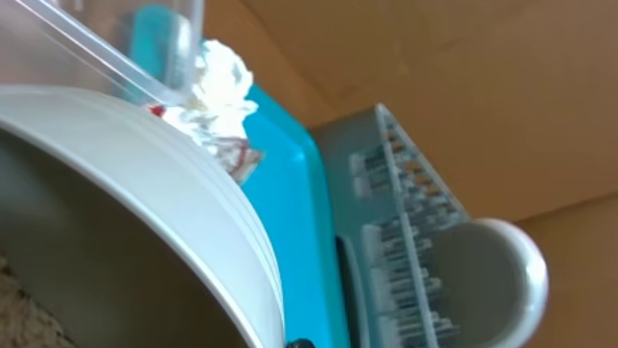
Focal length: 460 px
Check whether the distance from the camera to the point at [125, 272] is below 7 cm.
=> No
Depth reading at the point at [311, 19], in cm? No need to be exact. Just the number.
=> 64
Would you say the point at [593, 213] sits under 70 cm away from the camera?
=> No
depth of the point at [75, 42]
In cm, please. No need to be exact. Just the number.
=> 18
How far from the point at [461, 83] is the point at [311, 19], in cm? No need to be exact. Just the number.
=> 28
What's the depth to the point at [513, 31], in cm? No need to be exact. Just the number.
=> 68
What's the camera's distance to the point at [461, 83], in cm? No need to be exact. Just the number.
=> 76
